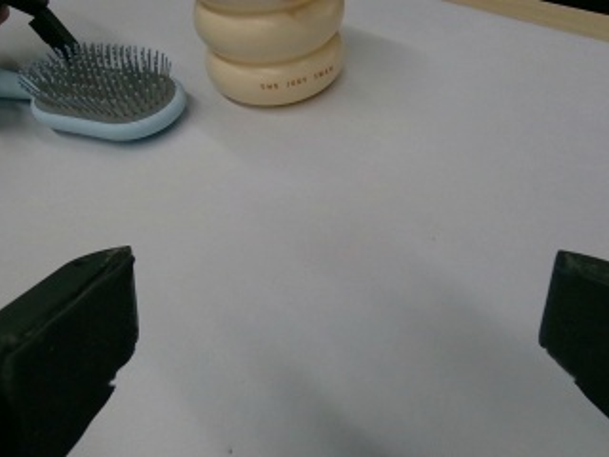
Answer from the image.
The camera is separated from point (x=303, y=52) by 26.3 cm.
Checking point (x=594, y=438) against point (x=560, y=189), the one with less depth is point (x=594, y=438).
The distance between the lens and point (x=63, y=296) is 6.5 cm.
Looking through the camera, point (x=592, y=84) is about 28.1 cm away.
Point (x=56, y=223) is at a depth of 24.0 cm.
